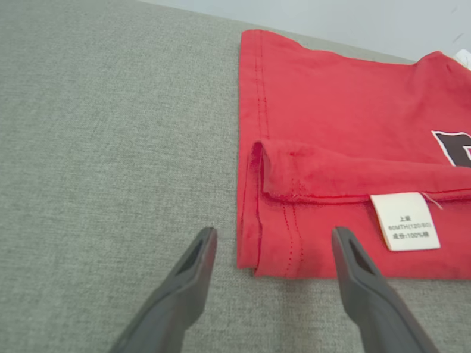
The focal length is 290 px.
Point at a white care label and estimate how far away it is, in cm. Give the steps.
Location: (407, 227)
Edges: (396, 193), (415, 249)
Apparent size = sqrt((415 - 396)^2 + (249 - 193)^2) = 59 px
True size: about 2.9 cm
Depth = focal length * true size / apparent size = 290 * 2.9 / 59 = 14.3 cm
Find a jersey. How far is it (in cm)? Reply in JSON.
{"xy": [362, 128], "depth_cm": 18.6}
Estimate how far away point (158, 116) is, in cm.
16.4
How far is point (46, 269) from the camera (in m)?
0.108
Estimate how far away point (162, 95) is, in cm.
17.5
